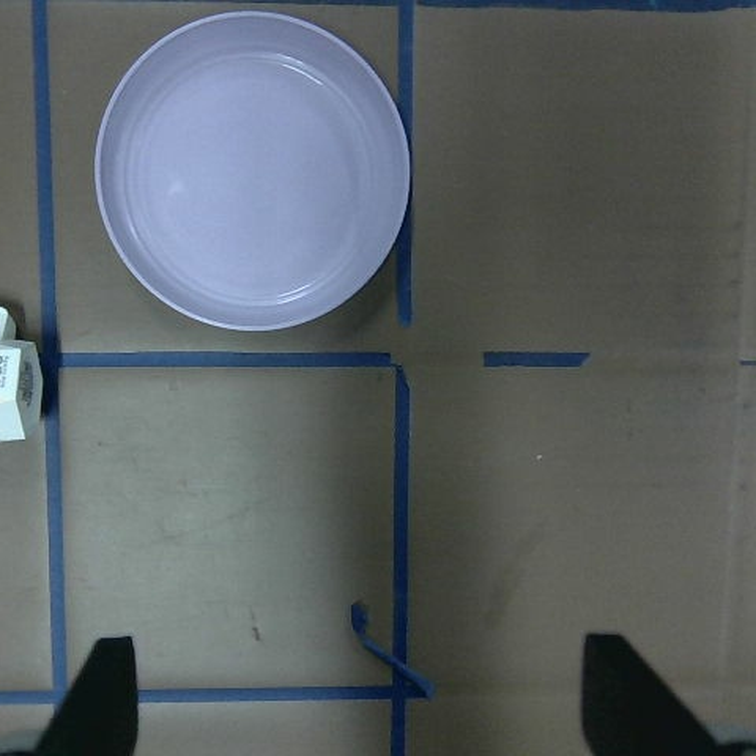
will need to grip the plate located at [255, 164], how wide is it
In mm, please.
200 mm.
What's the depth of the plate located at [255, 164] in this frame in mm?
483 mm.
